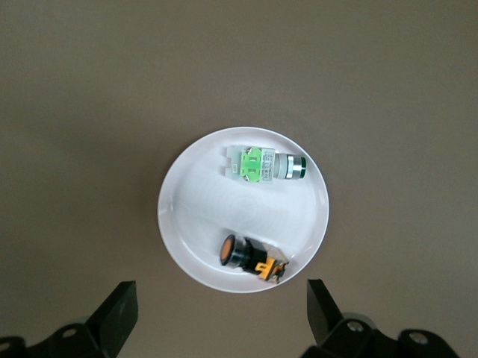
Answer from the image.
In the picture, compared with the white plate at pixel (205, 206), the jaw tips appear lower.
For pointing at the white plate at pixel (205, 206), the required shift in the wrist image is up.
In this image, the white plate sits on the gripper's left.
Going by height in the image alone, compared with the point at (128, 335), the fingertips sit higher.
